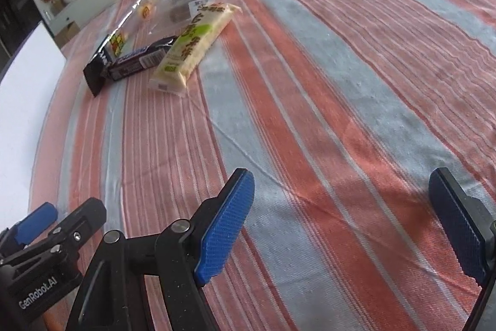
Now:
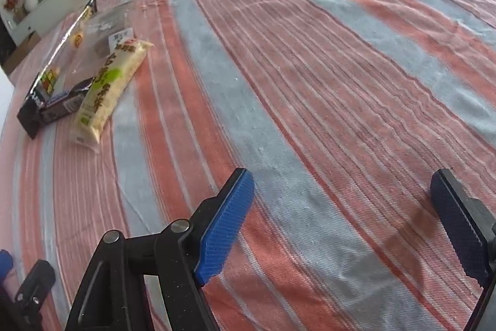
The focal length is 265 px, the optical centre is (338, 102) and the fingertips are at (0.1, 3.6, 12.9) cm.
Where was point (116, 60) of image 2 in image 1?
[204, 18]
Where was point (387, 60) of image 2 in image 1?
[453, 26]
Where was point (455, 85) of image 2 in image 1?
out of view
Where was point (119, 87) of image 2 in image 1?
[207, 41]
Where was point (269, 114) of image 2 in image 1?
[362, 60]
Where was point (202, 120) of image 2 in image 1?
[300, 64]
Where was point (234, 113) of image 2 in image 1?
[331, 58]
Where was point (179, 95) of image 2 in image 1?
[273, 47]
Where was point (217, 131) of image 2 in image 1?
[316, 71]
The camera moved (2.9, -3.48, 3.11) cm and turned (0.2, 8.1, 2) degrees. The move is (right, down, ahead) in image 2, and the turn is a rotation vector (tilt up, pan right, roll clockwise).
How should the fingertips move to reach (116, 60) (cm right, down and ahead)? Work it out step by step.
Same point in image 1: (204, 18)
Lens distortion: large, but it has little effect on this depth
Without the rotation = (204, 18) rotated by (-0.2, -8.1, -2) degrees = (150, 17)
Disparity in y = 17 − 60 = -43 px
Pixels from centre = 17 − 102 = -85 px
Depth = (focal length × move down − pixels from centre × move ahead) ÷ disparity = (265 × (-3.48) − (-85) × 3.11) ÷ (-43) = (-922.2 − (-264.35)) ÷ (-43) = -657.85 ÷ (-43) = 15.3 cm
Right of the camera ≈ -17.7 cm
Down from the camera ≈ -3.3 cm
Offset = (right, down, depth) − fingertips = (-17.7, -3.3, 15.3) − (0.1, 3.6, 12.9) = (-17.8, -6.9, 2.4) cm
Between the fingers? no
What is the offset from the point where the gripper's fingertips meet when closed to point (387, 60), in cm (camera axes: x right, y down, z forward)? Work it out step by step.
Same point in image 1: (453, 26)
Lens distortion: too large to triangulate
Depth by eye ≈ 16.8 cm
Right of the camera = (x − centre x) × depth ÷ focal length = (387 − 338) × 16.8 ÷ 265 = 3.1 cm
Down from the camera = (y − centre y) × depth ÷ focal length = (60 − 102) × 16.8 ÷ 265 = -2.7 cm
Offset = (right, down, depth) − fingertips = (3.1, -2.7, 16.8) − (0.1, 3.6, 12.9) = (3.0, -6.3, 3.9) cm
Between the fingers? no
